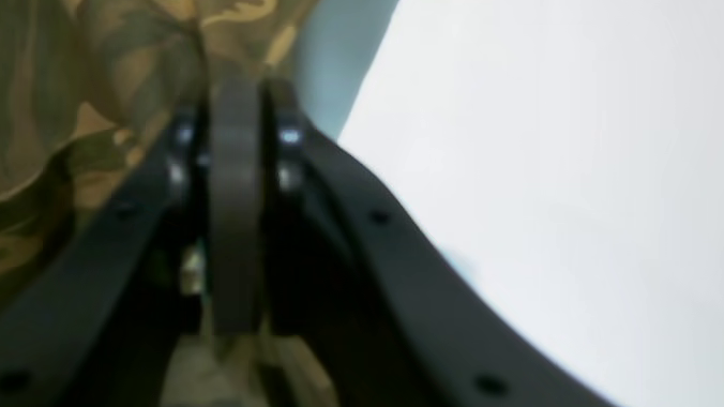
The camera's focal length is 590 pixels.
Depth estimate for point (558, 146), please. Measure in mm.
about 191 mm
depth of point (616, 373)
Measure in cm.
about 19.8 cm
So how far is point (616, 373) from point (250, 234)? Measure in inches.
about 5.8 in
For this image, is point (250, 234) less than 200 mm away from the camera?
yep
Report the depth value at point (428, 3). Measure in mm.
about 187 mm
